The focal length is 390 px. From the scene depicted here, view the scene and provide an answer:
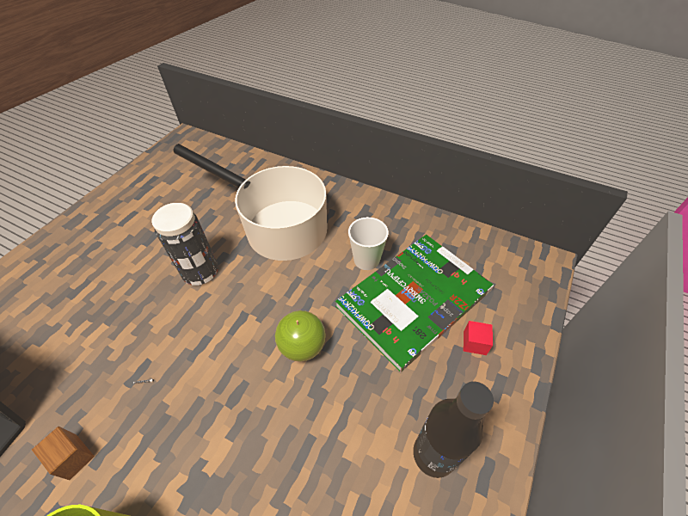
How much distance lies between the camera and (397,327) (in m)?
0.64

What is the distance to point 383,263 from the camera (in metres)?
0.75

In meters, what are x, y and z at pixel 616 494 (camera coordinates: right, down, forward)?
(0.328, 0.286, 0.471)

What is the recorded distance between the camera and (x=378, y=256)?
71.2cm

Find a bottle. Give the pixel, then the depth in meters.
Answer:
[452, 430], 0.400 meters

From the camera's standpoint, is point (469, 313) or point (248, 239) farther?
point (248, 239)

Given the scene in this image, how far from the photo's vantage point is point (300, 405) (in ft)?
1.92

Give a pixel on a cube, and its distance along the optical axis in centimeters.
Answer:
[477, 338], 60.9 centimeters

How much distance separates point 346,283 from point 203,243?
26.0 centimetres

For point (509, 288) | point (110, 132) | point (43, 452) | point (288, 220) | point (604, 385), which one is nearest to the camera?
point (43, 452)

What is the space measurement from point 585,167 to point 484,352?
1.72m

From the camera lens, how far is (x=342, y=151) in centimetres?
85.4

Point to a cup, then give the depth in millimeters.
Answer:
[367,236], 742 millimeters

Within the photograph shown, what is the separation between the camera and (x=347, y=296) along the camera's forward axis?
682 millimetres

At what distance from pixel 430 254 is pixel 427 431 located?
366 millimetres

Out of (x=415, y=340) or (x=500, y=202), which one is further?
(x=500, y=202)

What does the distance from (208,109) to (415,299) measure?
2.287 feet

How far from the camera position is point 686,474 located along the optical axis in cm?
109.1

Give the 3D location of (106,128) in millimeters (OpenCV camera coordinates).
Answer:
(-1326, -722, 2177)

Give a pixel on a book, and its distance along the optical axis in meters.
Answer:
(413, 300), 0.675 meters

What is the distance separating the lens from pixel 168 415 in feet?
1.90
